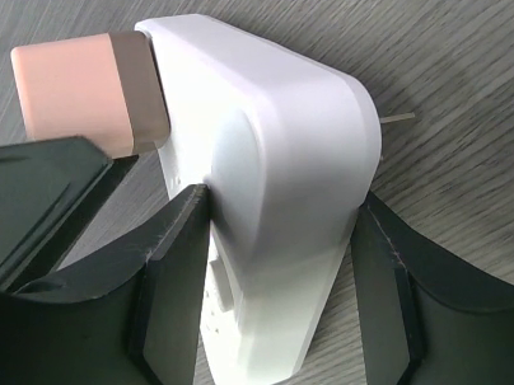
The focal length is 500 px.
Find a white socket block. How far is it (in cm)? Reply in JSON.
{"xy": [277, 130], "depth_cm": 11.1}
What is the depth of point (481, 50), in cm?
14.7
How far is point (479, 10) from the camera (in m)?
0.146
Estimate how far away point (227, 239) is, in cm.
13.8
